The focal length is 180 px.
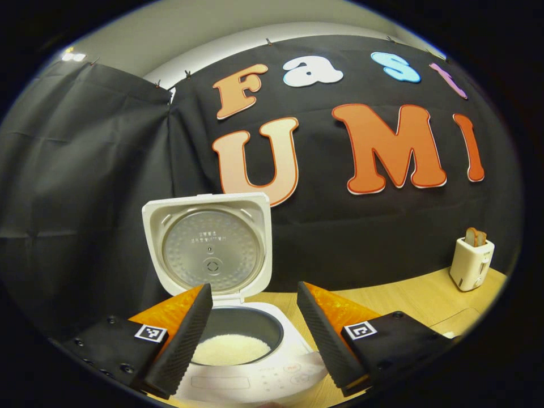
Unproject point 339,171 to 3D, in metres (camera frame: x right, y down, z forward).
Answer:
(0.198, -0.106, 0.493)

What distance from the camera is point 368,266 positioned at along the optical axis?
52.6 centimetres

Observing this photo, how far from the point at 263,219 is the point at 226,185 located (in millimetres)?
373

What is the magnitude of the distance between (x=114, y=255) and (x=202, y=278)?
1.479 ft

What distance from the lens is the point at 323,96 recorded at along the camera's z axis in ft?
1.618

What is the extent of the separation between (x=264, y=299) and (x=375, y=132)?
759 millimetres

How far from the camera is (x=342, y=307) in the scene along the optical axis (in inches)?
3.75

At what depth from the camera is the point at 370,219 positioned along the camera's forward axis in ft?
1.667

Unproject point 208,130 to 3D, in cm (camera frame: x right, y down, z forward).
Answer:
(-28.2, -38.7, 72.8)

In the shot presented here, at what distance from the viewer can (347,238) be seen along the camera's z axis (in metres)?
0.540

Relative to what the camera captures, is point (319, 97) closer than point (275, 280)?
Yes

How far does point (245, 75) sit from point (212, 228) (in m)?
0.795

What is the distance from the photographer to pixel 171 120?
2.689 ft

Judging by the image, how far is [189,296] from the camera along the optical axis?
0.111 m

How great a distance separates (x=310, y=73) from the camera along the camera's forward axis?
1.659 ft

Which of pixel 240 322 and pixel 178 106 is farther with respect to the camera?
pixel 178 106
